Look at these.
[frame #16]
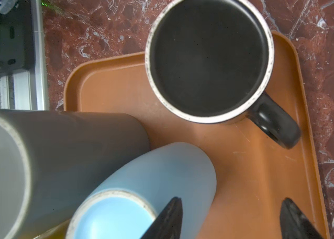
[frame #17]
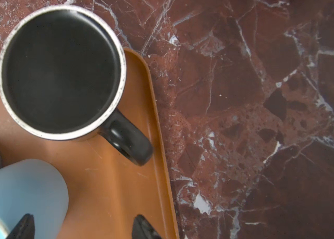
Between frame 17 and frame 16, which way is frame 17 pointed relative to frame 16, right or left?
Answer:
right
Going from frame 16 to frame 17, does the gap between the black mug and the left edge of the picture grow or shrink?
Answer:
shrink
